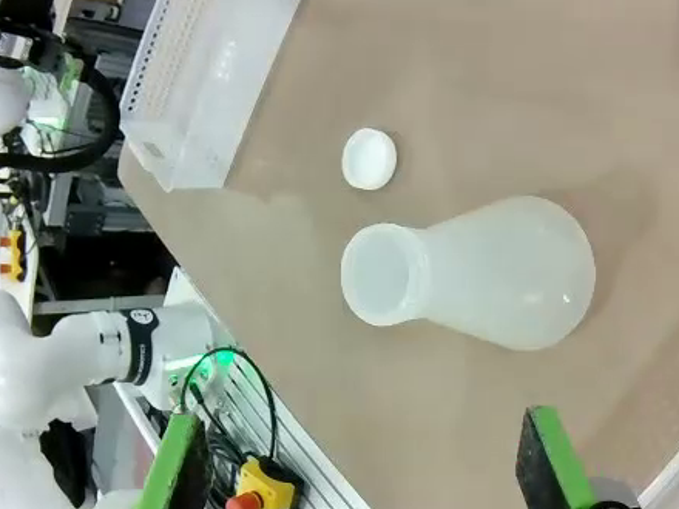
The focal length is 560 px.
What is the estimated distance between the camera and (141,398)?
3.395 feet

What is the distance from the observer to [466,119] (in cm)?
41.7

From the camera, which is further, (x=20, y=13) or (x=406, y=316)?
(x=20, y=13)

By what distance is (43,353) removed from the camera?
693 mm

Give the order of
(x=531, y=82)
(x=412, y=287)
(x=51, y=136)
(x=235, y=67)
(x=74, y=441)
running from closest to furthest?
(x=412, y=287) → (x=531, y=82) → (x=235, y=67) → (x=51, y=136) → (x=74, y=441)

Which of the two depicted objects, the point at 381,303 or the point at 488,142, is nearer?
the point at 381,303

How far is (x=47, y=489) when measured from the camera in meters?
2.486

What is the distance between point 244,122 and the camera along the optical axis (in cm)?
61.3

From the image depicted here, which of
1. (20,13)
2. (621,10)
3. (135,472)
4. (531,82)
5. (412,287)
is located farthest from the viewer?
(135,472)

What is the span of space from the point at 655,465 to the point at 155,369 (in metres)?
0.729

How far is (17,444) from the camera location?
261.0 cm

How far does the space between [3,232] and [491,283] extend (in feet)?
7.442

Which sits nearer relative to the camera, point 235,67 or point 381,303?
point 381,303

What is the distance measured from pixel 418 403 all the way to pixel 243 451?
1.659ft

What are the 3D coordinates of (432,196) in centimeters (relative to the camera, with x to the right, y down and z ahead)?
(7.4, -4.6, 44.0)

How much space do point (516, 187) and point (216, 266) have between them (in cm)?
38.6

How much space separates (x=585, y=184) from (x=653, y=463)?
19.2cm

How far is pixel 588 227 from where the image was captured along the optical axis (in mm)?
349

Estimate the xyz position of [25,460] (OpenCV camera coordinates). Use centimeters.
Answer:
(-171.2, 110.3, 256.5)

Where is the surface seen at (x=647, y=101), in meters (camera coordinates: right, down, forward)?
(0.200, -0.102, 0.318)

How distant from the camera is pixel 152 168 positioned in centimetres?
63.7

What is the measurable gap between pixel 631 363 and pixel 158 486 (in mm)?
315

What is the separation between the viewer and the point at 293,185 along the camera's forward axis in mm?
558
